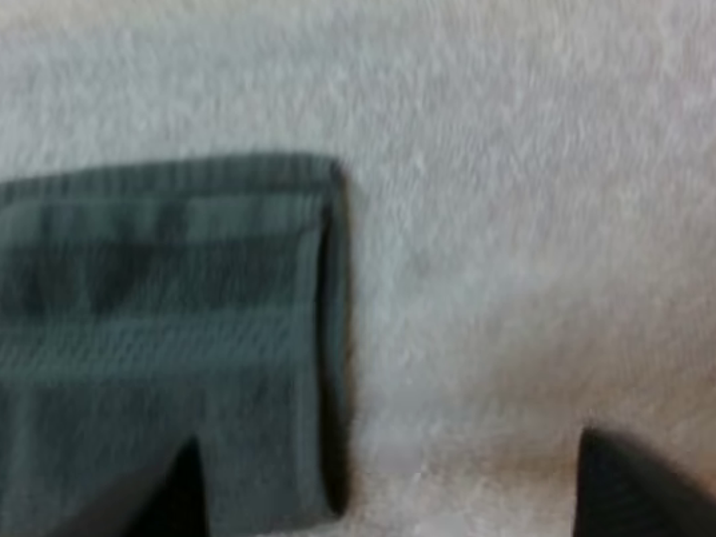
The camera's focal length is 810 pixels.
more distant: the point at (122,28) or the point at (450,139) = the point at (122,28)
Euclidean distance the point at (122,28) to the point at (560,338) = 24 cm
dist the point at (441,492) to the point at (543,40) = 17 cm
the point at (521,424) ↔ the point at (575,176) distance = 9 cm
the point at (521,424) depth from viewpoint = 27 cm
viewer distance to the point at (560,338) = 28 cm
